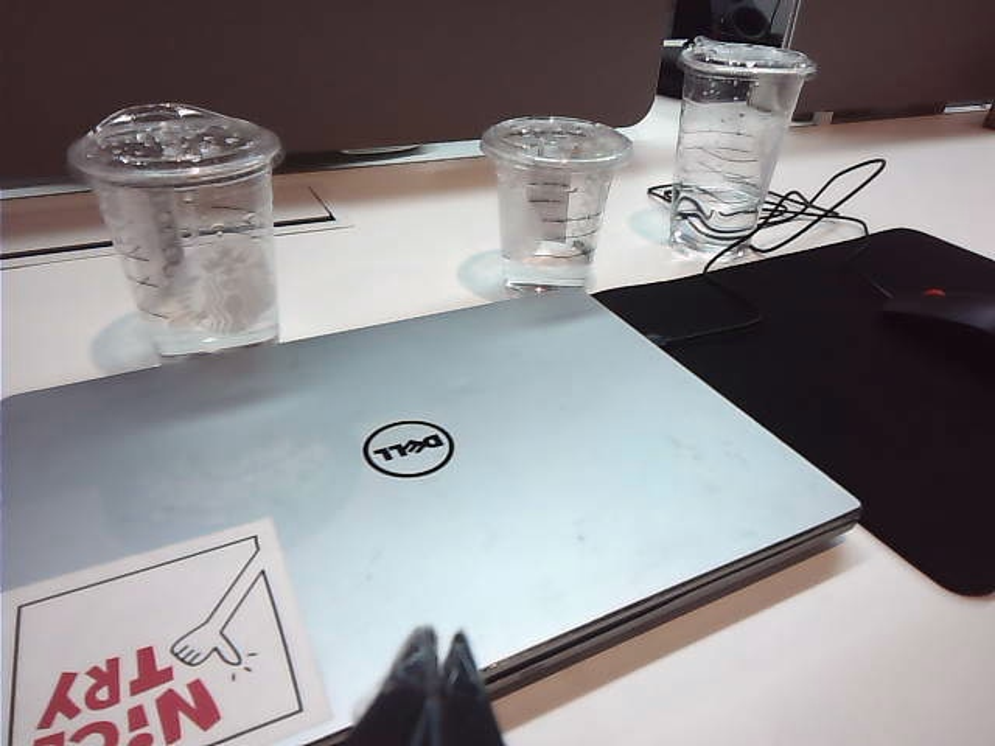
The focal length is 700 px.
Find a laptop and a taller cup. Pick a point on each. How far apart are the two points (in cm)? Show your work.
Laptop: at (506, 473), depth ≈ 30.6 cm
Taller cup: at (178, 174), depth ≈ 31.2 cm
Offset in the image plane ≈ 19.5 cm
Depth offset = 31.2 − 30.6 = 0.6 cm
Total distance = √(offset in the image plane² + depth offset²) = √(19.5² + 0.6²) = 19.5 cm
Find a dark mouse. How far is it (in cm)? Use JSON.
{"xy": [938, 306], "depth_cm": 45.9}
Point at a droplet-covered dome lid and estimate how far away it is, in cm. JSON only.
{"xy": [153, 143], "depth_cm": 33.3}
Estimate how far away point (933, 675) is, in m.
0.253
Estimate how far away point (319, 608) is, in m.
0.243
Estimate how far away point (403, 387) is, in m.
0.357
